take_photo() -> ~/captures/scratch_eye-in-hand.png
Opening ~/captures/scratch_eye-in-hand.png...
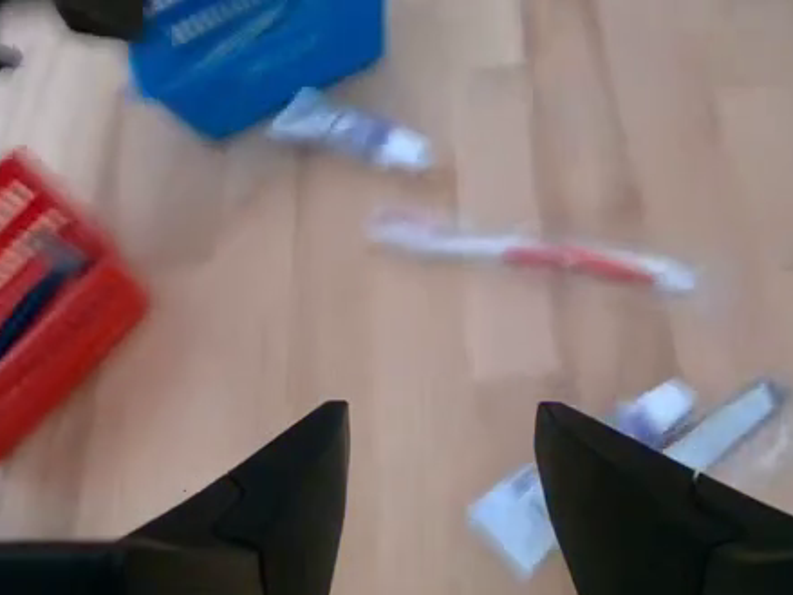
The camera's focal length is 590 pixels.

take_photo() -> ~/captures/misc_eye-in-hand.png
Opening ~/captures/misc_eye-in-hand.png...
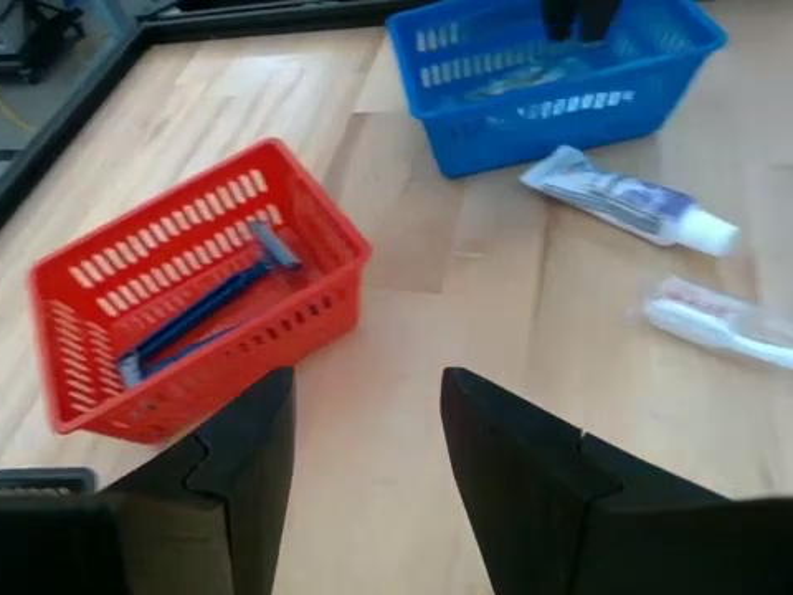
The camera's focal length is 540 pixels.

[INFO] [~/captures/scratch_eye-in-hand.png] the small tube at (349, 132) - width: 2.5 cm
